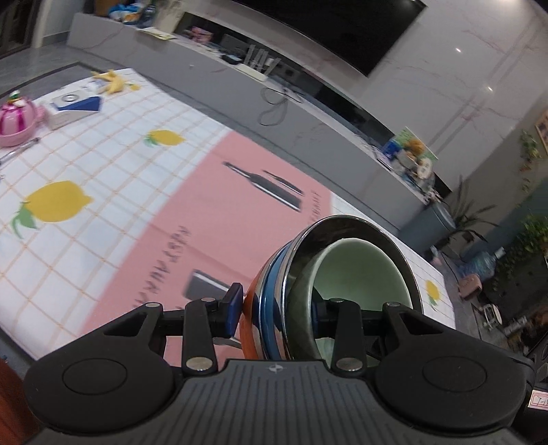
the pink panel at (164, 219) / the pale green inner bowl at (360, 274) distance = 261mm
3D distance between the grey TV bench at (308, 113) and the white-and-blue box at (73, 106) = 1253mm
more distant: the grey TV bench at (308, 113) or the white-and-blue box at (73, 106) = The grey TV bench
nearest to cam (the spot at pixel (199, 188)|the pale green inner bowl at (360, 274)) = The pale green inner bowl at (360, 274)
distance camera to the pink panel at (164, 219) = 321mm
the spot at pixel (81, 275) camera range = 215mm
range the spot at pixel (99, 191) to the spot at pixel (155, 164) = 110mm
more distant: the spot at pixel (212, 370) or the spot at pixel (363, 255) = The spot at pixel (363, 255)
